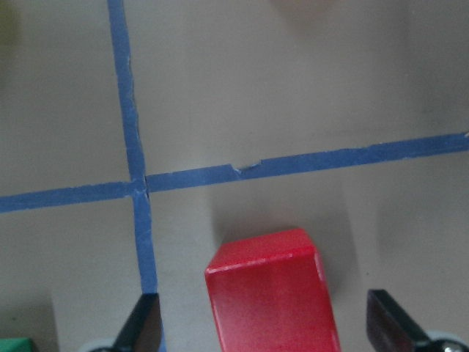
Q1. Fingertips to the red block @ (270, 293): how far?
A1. roughly 2.2 cm

